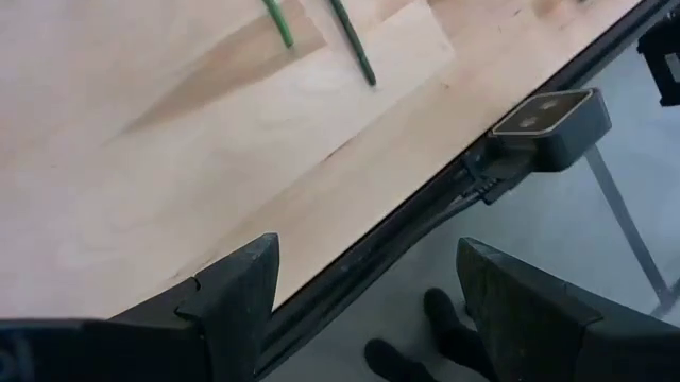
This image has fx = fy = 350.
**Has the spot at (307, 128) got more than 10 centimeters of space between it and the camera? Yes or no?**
Yes.

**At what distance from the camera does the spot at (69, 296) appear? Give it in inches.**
About 6.6 inches.

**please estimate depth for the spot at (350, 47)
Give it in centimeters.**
About 19.8 centimeters.

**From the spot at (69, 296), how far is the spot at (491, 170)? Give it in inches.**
About 9.2 inches.

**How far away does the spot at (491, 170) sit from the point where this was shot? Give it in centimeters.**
About 20.3 centimeters.

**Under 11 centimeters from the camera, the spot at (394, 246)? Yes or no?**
No.

